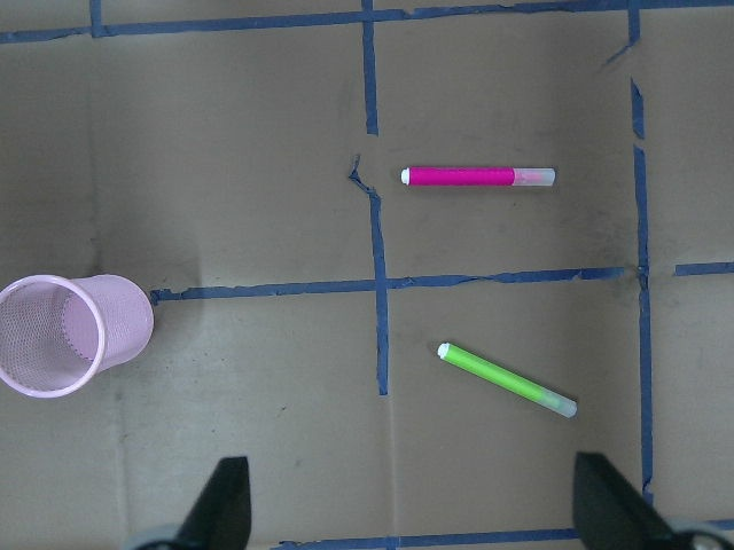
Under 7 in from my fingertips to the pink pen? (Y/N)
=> N.
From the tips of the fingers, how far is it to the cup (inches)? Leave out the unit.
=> 16.3
